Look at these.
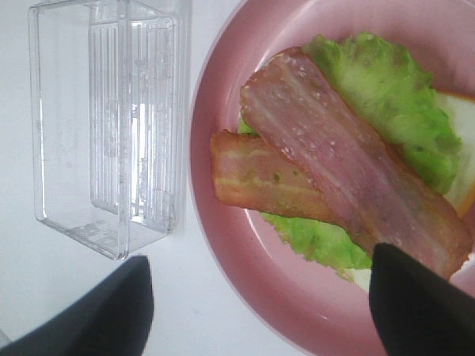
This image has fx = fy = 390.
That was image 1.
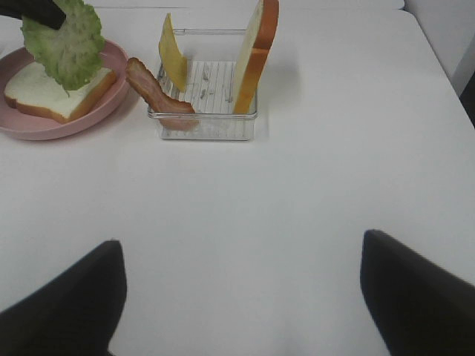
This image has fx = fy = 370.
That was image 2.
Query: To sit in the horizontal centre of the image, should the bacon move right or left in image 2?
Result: right
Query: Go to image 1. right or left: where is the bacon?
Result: right
